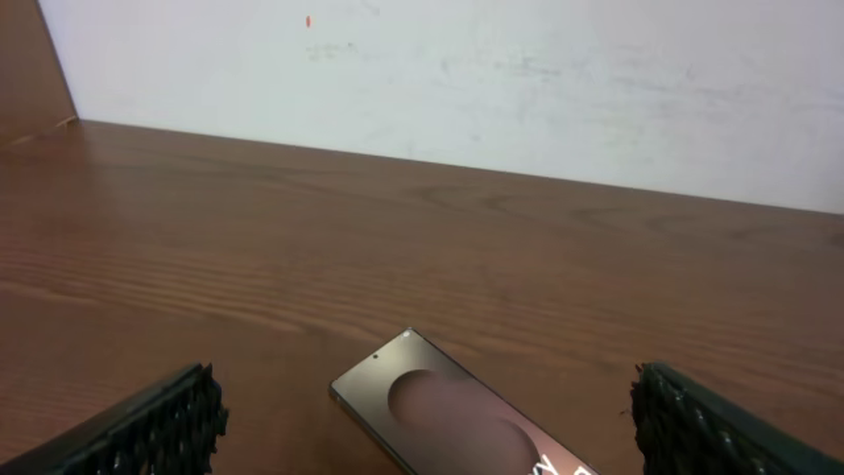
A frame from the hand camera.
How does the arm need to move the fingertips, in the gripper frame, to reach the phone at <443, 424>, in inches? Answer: 0.5 in to the right, 5.6 in down, 4.4 in forward
